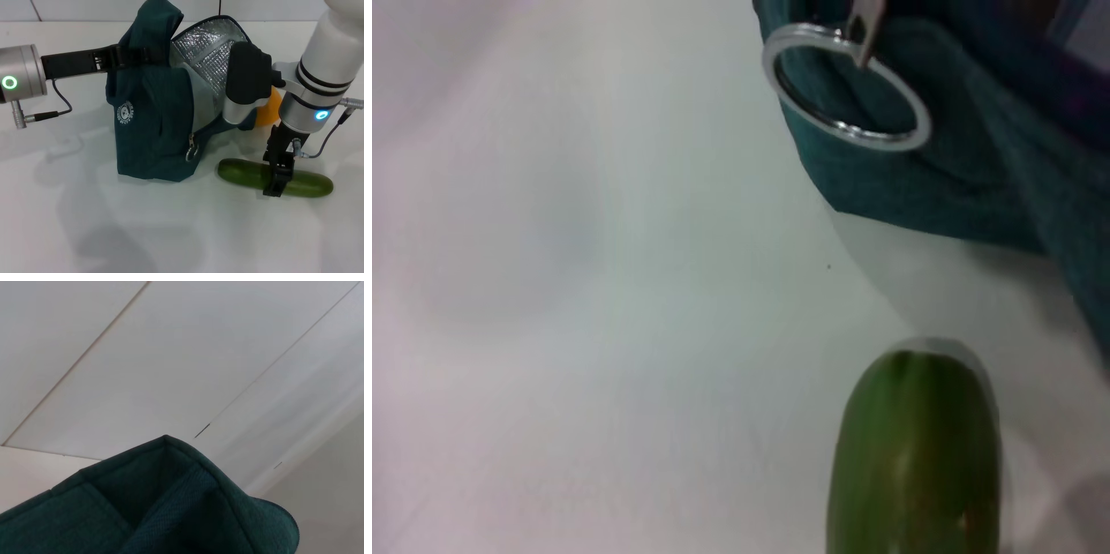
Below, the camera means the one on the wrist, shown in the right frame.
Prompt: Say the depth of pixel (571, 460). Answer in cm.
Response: ~21.1 cm

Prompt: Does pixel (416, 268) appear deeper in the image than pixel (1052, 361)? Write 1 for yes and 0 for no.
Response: 1

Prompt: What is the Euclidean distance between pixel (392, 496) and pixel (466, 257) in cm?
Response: ~8.1 cm

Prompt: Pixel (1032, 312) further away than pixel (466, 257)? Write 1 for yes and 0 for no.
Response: 0

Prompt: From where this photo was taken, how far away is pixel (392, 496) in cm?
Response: ~22.7 cm

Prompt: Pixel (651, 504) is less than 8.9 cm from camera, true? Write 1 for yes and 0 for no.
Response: 0

